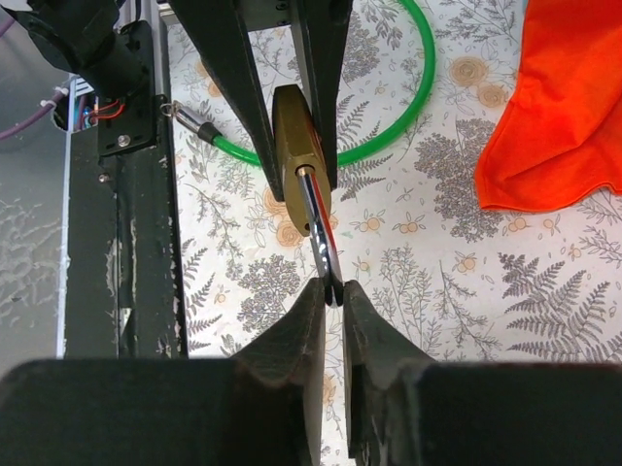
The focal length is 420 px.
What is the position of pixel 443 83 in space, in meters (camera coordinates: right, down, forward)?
(0.141, -0.158, 0.437)

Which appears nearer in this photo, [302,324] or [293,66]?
[302,324]

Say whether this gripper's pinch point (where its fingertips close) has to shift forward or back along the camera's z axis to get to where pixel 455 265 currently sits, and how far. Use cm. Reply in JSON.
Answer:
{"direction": "forward", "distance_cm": 21.8}

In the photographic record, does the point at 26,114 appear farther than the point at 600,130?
Yes

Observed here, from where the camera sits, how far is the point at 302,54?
0.155 metres

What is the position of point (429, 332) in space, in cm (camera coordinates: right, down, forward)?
(10.1, 8.5, 35.2)

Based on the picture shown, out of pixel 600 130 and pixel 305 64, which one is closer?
pixel 305 64

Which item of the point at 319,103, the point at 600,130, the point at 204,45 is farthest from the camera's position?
the point at 600,130

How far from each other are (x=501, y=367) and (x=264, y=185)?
41.8 centimetres

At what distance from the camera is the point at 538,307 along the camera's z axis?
33.8 cm

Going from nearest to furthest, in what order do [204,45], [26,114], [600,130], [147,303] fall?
[204,45] → [600,130] → [147,303] → [26,114]

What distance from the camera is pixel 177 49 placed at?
1.795 feet

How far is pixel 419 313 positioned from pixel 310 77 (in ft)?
0.851

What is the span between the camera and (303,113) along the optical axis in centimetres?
15.9

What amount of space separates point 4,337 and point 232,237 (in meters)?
0.256

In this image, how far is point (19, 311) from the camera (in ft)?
1.482

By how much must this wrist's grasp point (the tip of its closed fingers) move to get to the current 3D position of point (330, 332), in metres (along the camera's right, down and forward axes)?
(0.009, 0.068, 0.223)

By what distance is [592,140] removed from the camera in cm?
36.7

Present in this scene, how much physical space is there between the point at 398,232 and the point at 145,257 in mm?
259

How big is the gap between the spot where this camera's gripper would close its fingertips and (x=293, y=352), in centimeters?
6.6

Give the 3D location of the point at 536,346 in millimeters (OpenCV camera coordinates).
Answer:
(184, 92, 328)

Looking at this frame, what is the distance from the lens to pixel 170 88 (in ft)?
1.719

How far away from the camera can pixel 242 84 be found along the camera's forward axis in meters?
0.150

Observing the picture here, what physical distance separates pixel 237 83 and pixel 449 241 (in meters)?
0.279

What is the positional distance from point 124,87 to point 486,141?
41.4 centimetres

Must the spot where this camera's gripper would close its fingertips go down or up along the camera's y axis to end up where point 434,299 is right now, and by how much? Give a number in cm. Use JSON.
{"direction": "down", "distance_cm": 3.8}

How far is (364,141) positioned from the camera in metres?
0.434
